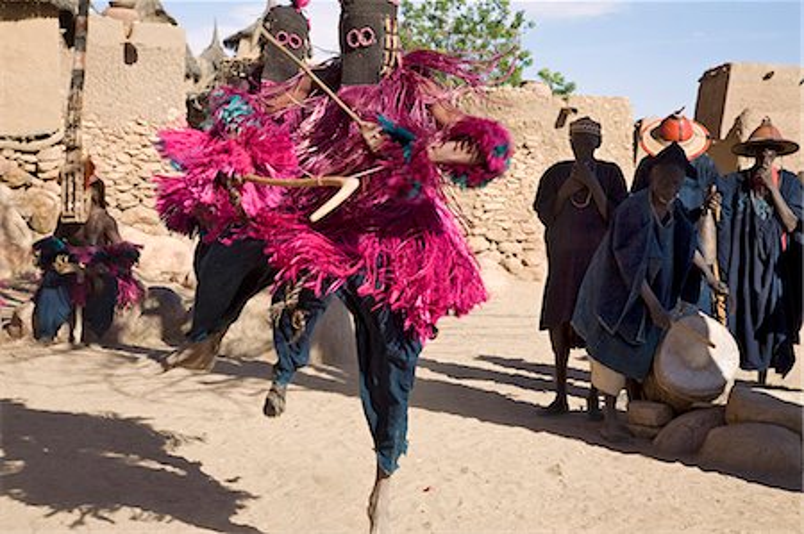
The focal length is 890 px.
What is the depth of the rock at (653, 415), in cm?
557.4
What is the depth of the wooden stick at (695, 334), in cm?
546.3
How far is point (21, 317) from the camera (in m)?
8.078
